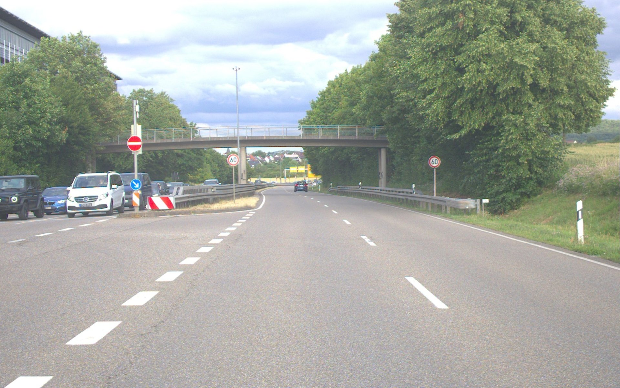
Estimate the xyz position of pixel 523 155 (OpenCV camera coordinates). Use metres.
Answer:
(9.11, -1.46, 46.72)

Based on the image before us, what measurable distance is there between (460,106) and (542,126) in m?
4.35

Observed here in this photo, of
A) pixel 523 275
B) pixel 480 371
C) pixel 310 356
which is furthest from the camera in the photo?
pixel 523 275

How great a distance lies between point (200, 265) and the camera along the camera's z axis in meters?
19.1

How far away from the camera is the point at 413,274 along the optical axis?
1744 centimetres

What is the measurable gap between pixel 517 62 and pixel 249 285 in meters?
32.6

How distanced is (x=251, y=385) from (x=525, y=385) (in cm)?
203

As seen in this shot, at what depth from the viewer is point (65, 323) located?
1146cm

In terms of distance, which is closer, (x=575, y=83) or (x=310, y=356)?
(x=310, y=356)

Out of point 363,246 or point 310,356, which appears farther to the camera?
point 363,246

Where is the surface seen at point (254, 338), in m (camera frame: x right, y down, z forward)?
(-0.50, 1.39, 10.48)

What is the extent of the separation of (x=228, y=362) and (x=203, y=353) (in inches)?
21.0

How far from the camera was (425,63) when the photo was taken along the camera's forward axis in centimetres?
4780

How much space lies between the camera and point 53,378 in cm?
839

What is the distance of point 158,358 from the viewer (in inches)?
366

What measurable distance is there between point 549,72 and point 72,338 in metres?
38.5

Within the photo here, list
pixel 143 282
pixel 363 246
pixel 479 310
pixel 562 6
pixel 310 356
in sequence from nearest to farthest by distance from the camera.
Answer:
pixel 310 356, pixel 479 310, pixel 143 282, pixel 363 246, pixel 562 6

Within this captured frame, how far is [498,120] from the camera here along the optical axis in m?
47.5

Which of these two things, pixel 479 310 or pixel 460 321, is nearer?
pixel 460 321

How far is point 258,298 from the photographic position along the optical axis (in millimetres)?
13788

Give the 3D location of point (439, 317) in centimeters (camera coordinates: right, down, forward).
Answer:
(144, 139, 1219)

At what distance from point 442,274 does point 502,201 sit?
3230 cm

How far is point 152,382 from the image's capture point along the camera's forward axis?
826 cm
